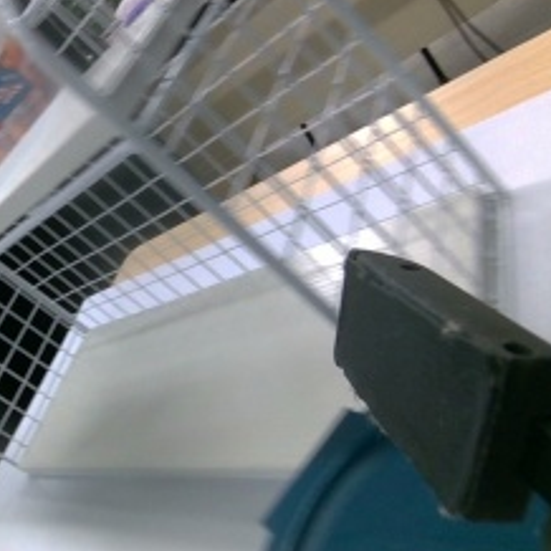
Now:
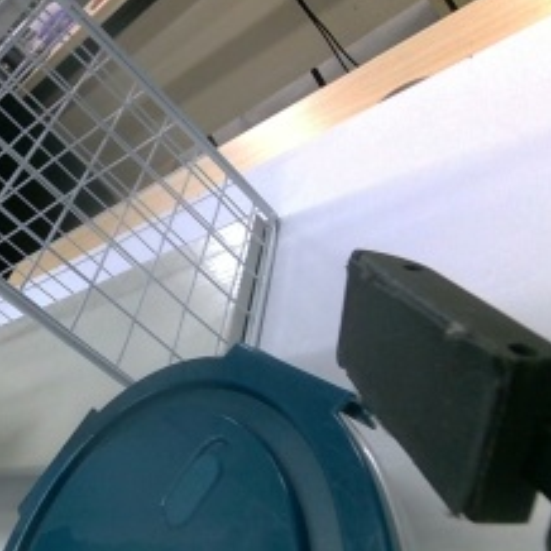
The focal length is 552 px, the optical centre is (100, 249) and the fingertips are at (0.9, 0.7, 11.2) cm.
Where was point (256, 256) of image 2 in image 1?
[486, 233]
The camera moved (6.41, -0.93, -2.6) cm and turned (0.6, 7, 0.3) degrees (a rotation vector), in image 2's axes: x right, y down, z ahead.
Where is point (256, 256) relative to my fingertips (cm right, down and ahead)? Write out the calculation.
Same point in image 1: (486, 233)
Lens distortion: small
With the camera's turn undone = (486, 233) rotated by (-0.6, -7, -0.3) degrees = (393, 238)
Shift in x = 393 − 256 = 137 px
Pixels from centre = 393 − 100 = 293 px
Depth = (focal length × move right − pixels from centre × move ahead) / shift = (552 × 6.41 − 293 × (-2.6)) / 137 = (3538.32 − (-761.8)) / 137 = 4300.12 / 137 = 31.4 cm
Right of the camera = (x − centre x) × depth / focal length = (256 − 100) × 31.4 / 552 = 8.9 cm
Down from the camera = (y − centre y) × depth / focal length = (256 − 249) × 31.4 / 552 = 0.4 cm
Offset = (right, down, depth) − fingertips = (8.9, 0.4, 31.4) − (0.9, 0.7, 11.2) = (8.0, -0.3, 20.2) cm
Is that point where the fingertips would close? no
